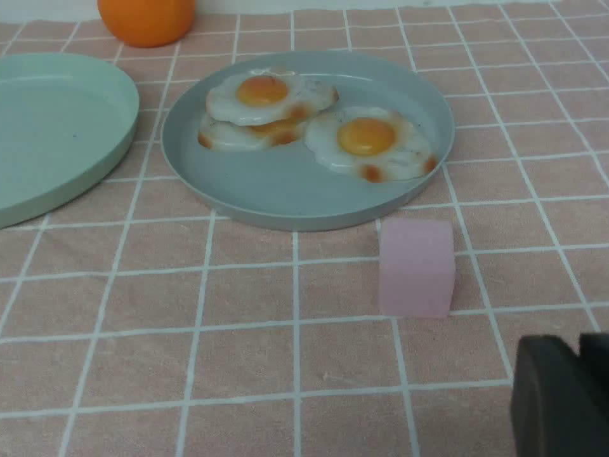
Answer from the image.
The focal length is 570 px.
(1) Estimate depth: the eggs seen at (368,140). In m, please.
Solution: Maybe 0.365 metres.
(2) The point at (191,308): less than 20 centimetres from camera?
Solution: No
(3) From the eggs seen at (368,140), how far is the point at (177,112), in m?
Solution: roughly 0.131 metres
